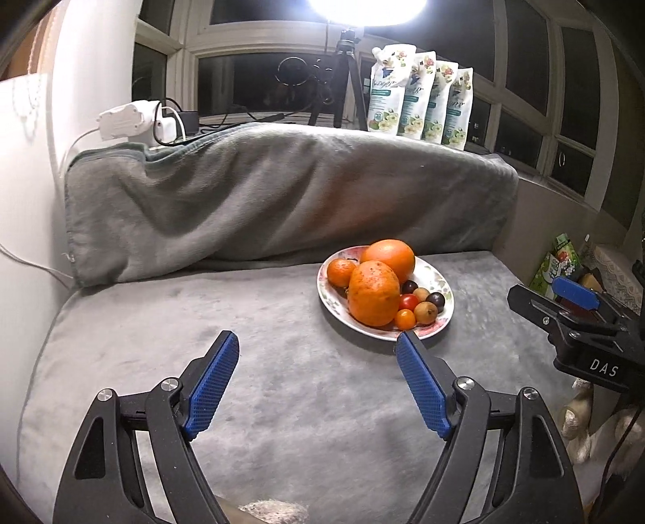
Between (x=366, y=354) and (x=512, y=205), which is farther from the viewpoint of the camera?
(x=512, y=205)

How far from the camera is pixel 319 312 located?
11.76 inches

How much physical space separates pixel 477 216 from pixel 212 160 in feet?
1.50

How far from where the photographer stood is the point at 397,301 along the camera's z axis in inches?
9.82

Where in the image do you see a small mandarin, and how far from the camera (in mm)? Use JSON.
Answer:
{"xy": [341, 272], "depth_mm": 293}

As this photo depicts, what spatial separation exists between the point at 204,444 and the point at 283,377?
0.341 ft

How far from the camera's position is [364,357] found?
0.817 ft

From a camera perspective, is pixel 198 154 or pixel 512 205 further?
pixel 512 205

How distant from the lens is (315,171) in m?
0.30

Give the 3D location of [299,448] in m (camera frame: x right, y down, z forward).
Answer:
(-0.015, 0.150, 0.167)

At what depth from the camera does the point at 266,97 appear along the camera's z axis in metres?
0.91

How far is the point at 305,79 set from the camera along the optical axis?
2.938 feet

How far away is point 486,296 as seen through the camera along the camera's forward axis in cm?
33.7

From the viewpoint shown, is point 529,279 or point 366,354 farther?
point 529,279

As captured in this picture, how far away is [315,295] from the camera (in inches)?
12.68

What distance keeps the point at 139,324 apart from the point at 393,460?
1.049 feet

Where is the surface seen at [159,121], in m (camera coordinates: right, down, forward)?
(-0.224, -0.207, 0.251)

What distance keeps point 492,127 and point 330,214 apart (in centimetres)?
140.9
